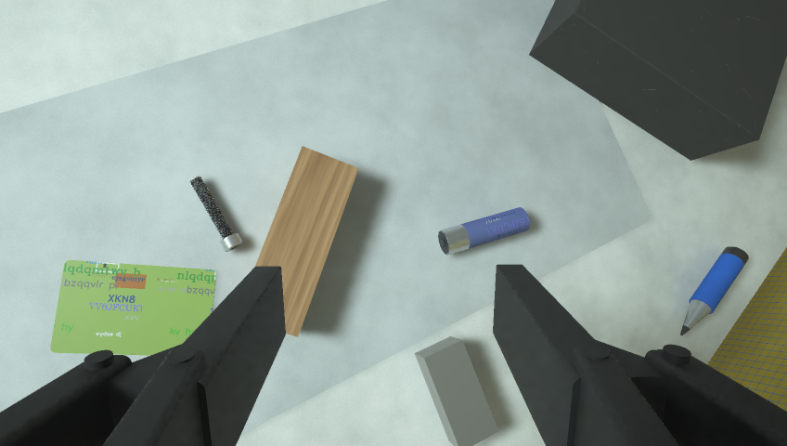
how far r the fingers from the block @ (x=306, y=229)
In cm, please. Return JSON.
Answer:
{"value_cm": 15.1}
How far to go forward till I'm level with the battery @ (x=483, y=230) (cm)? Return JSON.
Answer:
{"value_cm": 17.6}
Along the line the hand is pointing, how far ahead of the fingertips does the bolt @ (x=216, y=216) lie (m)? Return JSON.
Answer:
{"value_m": 0.151}
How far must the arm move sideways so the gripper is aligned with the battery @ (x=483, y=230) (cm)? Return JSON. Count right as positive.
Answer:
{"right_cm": 6.7}
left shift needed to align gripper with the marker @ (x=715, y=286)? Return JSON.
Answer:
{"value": false}
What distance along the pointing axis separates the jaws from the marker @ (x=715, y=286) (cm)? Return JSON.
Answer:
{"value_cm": 20.6}
